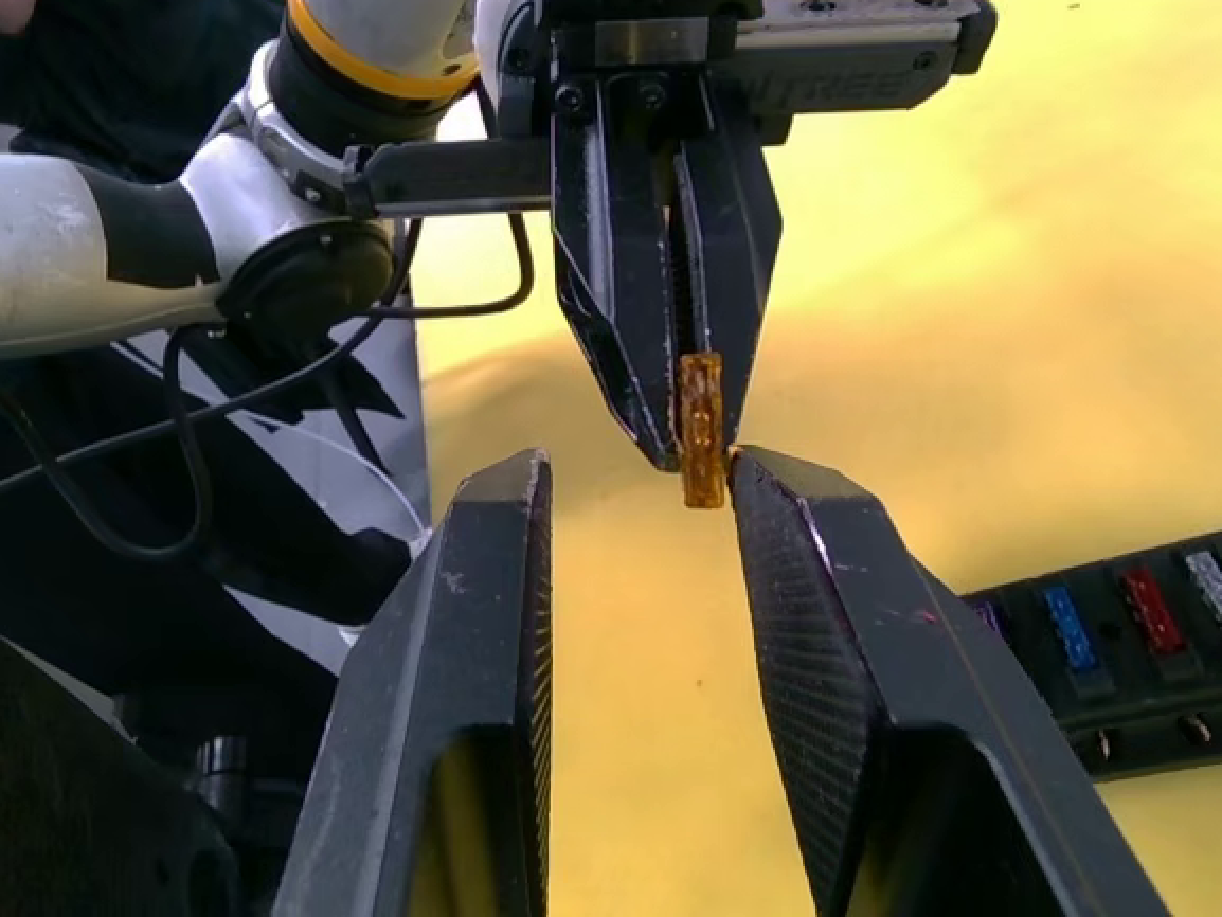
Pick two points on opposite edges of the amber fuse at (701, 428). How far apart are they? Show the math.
Real size ≈ 2.0 cm
Edges: (699, 352), (705, 506)
Size in the image = √((705 - 699)² + (506 - 352)²) = 154 px
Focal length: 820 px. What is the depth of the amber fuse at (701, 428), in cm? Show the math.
Distance = focal length × real size / size in the image = 820 × 2.0 / 154 = 10.6 cm
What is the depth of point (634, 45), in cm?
14.3
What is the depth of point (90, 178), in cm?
27.8
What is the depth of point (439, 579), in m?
0.068
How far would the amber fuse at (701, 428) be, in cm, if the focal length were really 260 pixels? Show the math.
Distance = focal length × real size / size in the image = 260 × 2.0 / 154 = 3.4 cm
